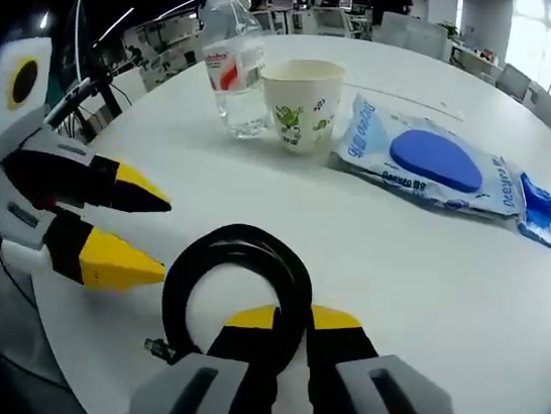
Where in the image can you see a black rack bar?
The camera can't see the black rack bar from here.
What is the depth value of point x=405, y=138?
7.2 inches.
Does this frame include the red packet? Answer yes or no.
No.
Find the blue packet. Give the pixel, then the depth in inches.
x=439, y=162, 6.3 inches
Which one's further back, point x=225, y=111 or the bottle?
Point x=225, y=111.
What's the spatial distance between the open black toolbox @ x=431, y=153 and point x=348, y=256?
I can't see the open black toolbox here.
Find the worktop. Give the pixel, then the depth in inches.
x=257, y=207, 6.8 inches
